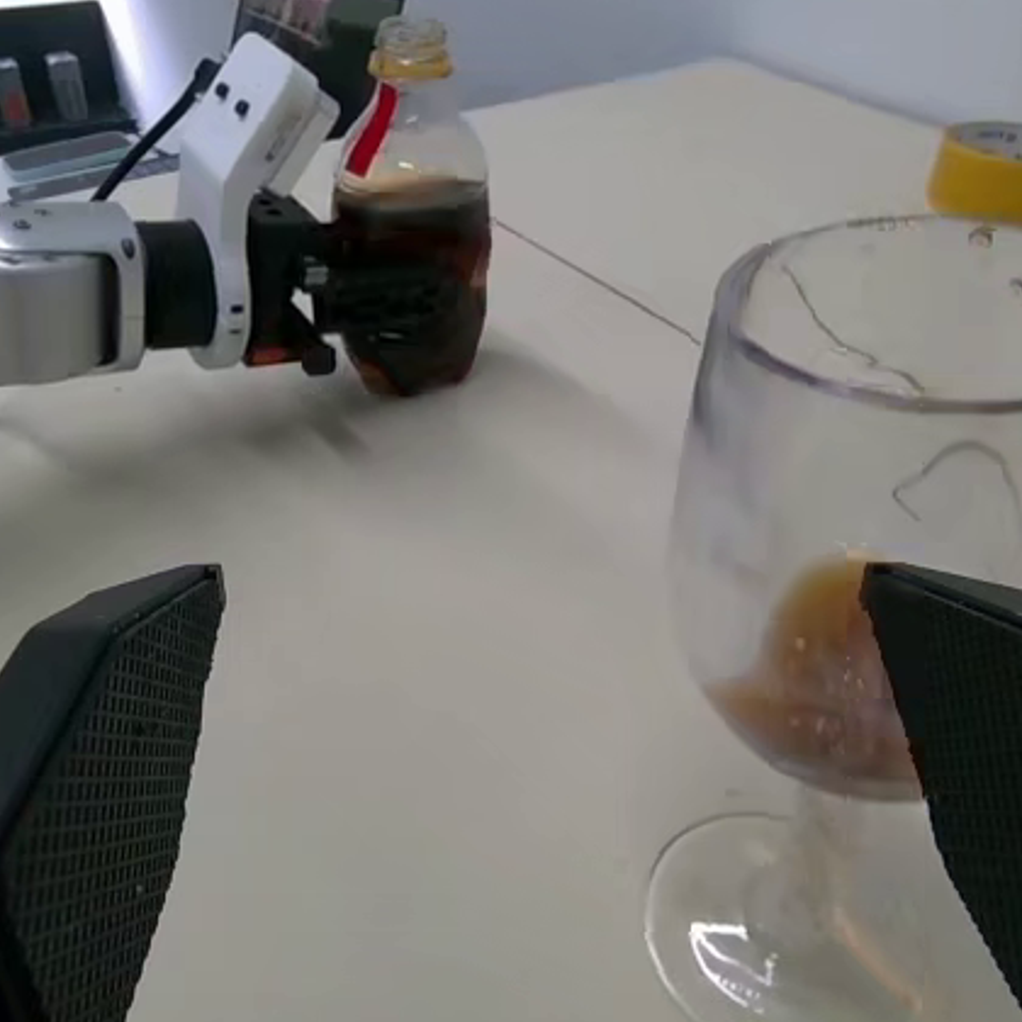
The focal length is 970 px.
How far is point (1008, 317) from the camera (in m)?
0.177
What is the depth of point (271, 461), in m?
0.426
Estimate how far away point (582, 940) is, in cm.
25.5
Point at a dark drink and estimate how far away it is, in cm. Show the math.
Position in the image: (417, 234)
Edge pixels: (412, 181), (412, 392)
Apparent span = 392 − 181 = 211 px
True span ≈ 9.7 cm
Depth = focal length × true span / apparent span = 970 × 9.7 / 211 = 44.6 cm
